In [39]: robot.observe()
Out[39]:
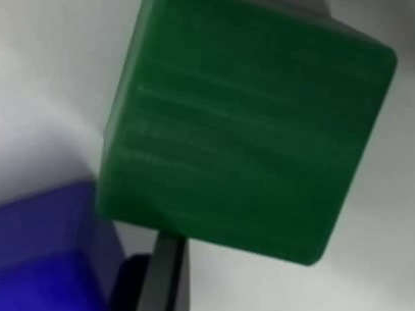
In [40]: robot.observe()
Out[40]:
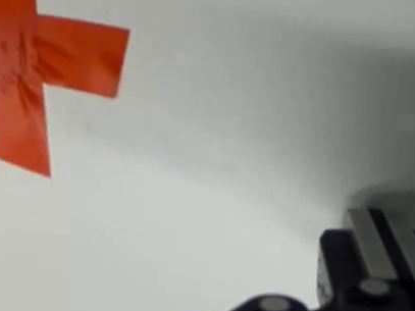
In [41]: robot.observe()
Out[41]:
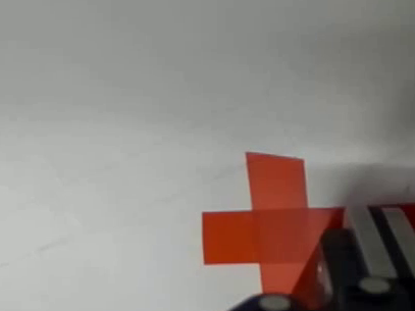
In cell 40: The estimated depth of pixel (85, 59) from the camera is 18.3 centimetres.
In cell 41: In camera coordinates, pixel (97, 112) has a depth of 23.4 centimetres.
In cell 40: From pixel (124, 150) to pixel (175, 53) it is 3.1 centimetres.
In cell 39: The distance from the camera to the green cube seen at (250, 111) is 13.9 centimetres.
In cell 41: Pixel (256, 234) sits 22.4 centimetres from the camera.
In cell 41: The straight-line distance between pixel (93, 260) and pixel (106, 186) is 2.9 centimetres.
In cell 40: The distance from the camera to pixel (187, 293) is 19.4 centimetres.
